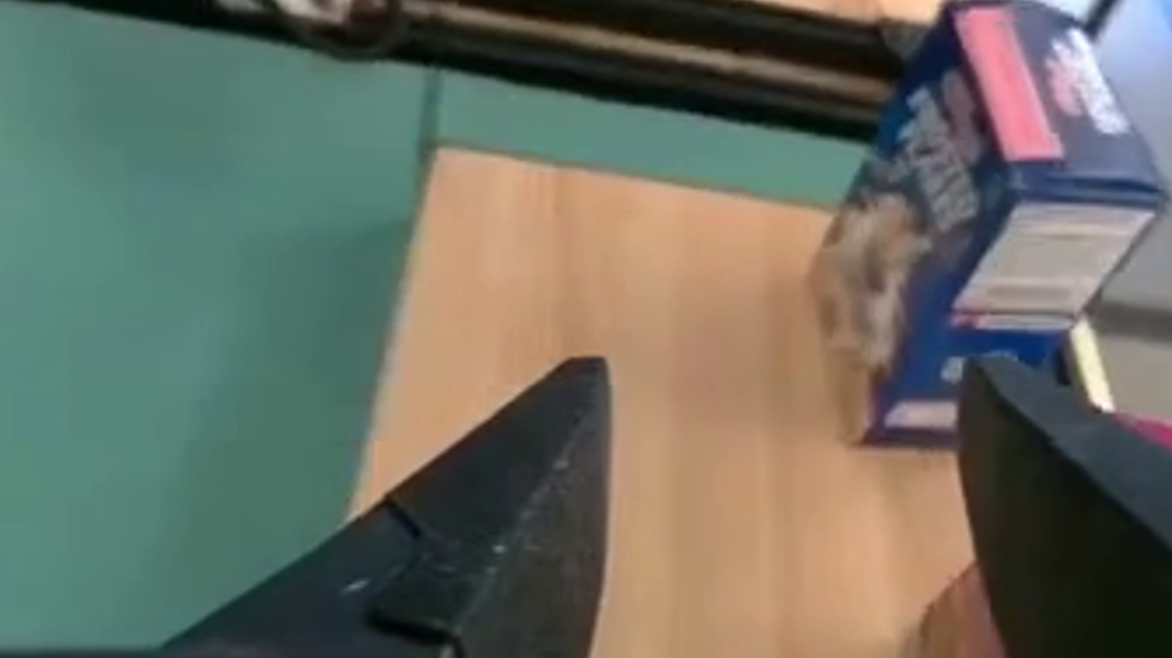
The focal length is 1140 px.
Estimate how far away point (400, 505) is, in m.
0.074
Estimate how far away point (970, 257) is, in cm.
28.5
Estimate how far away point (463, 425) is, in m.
0.323
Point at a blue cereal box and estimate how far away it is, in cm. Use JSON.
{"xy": [1002, 208], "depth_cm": 27.1}
